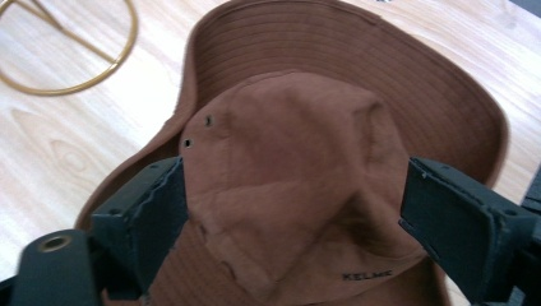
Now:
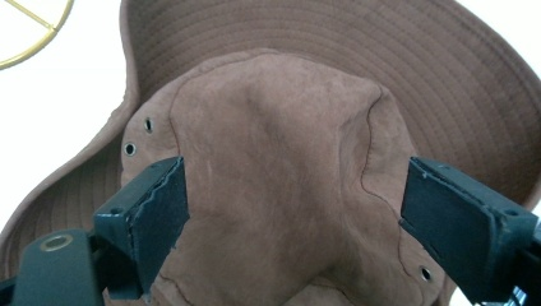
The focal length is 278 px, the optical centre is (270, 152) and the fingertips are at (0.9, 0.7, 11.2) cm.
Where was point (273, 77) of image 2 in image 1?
[303, 84]
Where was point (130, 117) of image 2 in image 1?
[190, 118]
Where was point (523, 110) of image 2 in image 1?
[482, 117]
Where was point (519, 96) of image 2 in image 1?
[478, 108]
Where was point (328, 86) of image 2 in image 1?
[341, 89]
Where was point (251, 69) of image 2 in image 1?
[287, 80]
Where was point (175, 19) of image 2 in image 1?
[219, 54]
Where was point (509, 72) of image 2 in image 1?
[468, 92]
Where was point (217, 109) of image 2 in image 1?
[265, 104]
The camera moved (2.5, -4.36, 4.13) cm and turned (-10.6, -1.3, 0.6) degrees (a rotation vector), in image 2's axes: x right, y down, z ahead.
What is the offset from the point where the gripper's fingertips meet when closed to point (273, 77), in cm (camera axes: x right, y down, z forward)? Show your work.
Match in image 1: (303, 84)
Lens distortion: small
Without the rotation = (303, 84) rotated by (10.6, 1.3, -0.6) degrees = (311, 25)
Disparity in y = 25 - 77 = -52 px
Pixels from centre = 25 - 152 = -127 px
Depth = (focal length * move down - pixels from centre * move ahead) / disparity = (278 * (-4.36) - (-127) * 4.13) / (-52) = (-1212.08 - (-524.51)) / (-52) = -687.57 / (-52) = 13.2 cm
Right of the camera = (x - centre x) * depth / focal length = (273 - 270) * 13.2 / 278 = 0.1 cm
Down from the camera = (y - centre y) * depth / focal length = (77 - 152) * 13.2 / 278 = -3.6 cm
From the fingertips = (right, down, depth) - fingertips = (0.1, -3.6, 13.2) - (0.9, 0.7, 11.2) = (-0.8, -4.3, 2.0) cm
Would closing now pinch that exact spot? no
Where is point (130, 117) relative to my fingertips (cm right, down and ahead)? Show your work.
Match in image 1: (190, 118)
Lens distortion: small
Without the rotation = (190, 118) rotated by (10.6, 1.3, -0.6) degrees = (193, 65)
Disparity in x = 193 - 130 = 63 px
Pixels from centre = 193 - 270 = -77 px
Depth = (focal length * move right - pixels from centre * move ahead) / disparity = (278 * 2.5 - (-77) * 4.13) / 63 = (695 - (-318.01)) / 63 = 1013.01 / 63 = 16.1 cm
Right of the camera = (x - centre x) * depth / focal length = (130 - 270) * 16.1 / 278 = -8.1 cm
Down from the camera = (y - centre y) * depth / focal length = (117 - 152) * 16.1 / 278 = -2.0 cm
From the fingertips = (right, down, depth) - fingertips = (-8.1, -2.0, 16.1) - (0.9, 0.7, 11.2) = (-9.0, -2.7, 4.9) cm
Would closing now pinch that exact spot? no
